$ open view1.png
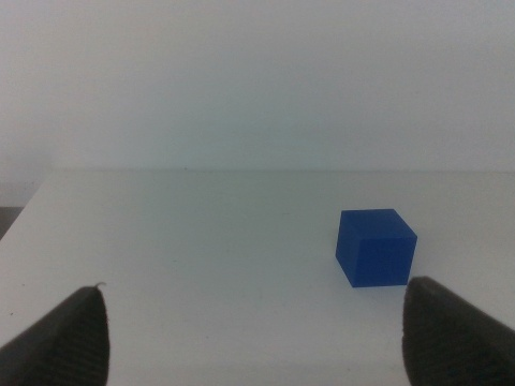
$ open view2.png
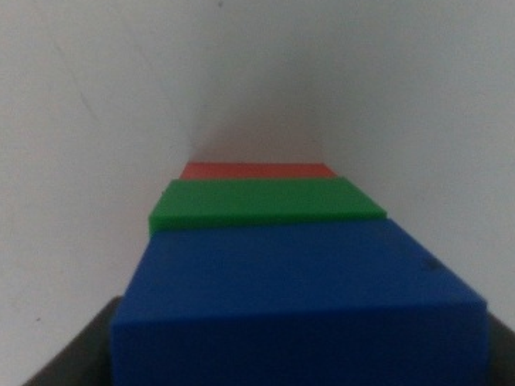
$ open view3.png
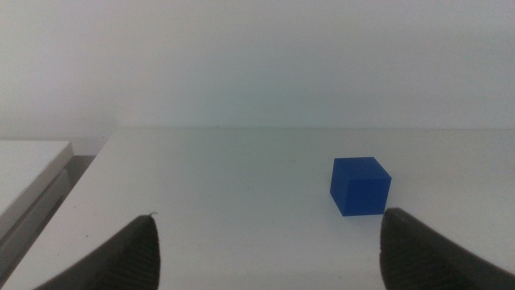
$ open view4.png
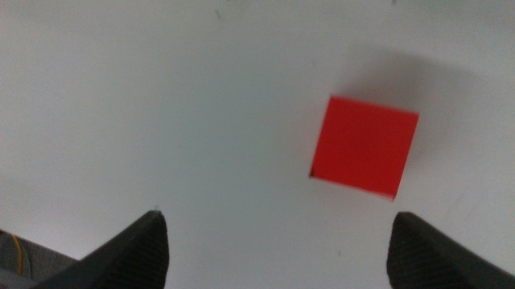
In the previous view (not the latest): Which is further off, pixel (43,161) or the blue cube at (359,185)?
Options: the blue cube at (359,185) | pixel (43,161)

pixel (43,161)

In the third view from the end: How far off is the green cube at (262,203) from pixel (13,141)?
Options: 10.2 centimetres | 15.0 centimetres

10.2 centimetres

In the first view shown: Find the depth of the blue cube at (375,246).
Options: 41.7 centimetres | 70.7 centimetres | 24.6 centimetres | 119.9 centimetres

41.7 centimetres

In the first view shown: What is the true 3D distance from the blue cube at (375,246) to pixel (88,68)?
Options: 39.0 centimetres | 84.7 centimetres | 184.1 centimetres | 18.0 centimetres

39.0 centimetres

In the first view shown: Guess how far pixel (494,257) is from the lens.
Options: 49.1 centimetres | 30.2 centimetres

49.1 centimetres

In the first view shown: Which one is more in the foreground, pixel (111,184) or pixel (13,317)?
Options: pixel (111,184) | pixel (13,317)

pixel (13,317)

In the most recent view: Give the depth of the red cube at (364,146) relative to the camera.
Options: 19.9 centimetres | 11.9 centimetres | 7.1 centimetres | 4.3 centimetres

19.9 centimetres

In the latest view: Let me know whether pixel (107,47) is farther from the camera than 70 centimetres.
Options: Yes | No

No

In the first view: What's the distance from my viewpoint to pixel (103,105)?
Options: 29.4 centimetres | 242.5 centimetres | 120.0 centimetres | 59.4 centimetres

59.4 centimetres

